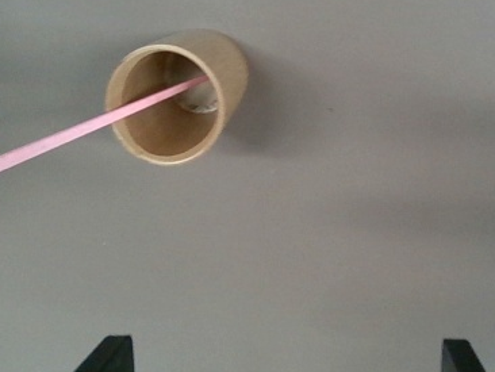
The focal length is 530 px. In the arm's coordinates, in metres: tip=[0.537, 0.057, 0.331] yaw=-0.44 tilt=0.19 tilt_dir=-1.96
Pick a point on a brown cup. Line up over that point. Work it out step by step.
Brown cup: pixel (226, 75)
Where the gripper would land: (308, 116)
Error right in the image: about -0.056 m
Error up in the image: about 0.053 m
Image right, in the arm's axes = (cos(yaw), sin(yaw)) = (cos(-0.44), sin(-0.44)) = (0.905, -0.426)
Image up, in the arm's axes = (-sin(yaw), cos(yaw)) = (0.426, 0.905)
Move = error right * image right + error up * image up = -0.056 * (0.905, -0.426) + 0.053 * (0.426, 0.905) = (-0.028, 0.072) m
Goal = tip + move = (0.537, 0.057) + (-0.028, 0.072) = (0.509, 0.129) m
Length of the move = sqrt((-0.028)^2 + 0.072^2) = 0.077 m
Lined up before moving (within 0.02 m)? 0.077 >= 0.02, so no
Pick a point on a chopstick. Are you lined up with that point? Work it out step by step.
Chopstick: pixel (81, 130)
Where the gripper would land: (308, 116)
Error right in the image: about -0.131 m
Error up in the image: about 0.032 m, ignoring height (the point only appears below the landing spot because of the viewpoint)
Image right, in the arm's axes = (cos(yaw), sin(yaw)) = (cos(-0.44), sin(-0.44)) = (0.905, -0.426)
Image up, in the arm's axes = (-sin(yaw), cos(yaw)) = (0.426, 0.905)
Move = error right * image right + error up * image up = -0.131 * (0.905, -0.426) + 0.032 * (0.426, 0.905) = (-0.105, 0.085) m
Goal = tip + move = (0.537, 0.057) + (-0.105, 0.085) = (0.432, 0.142) m
Length of the move = sqrt((-0.105)^2 + 0.085^2) = 0.135 m
Lined up (within 0.02 m)? 0.135 >= 0.02, so no
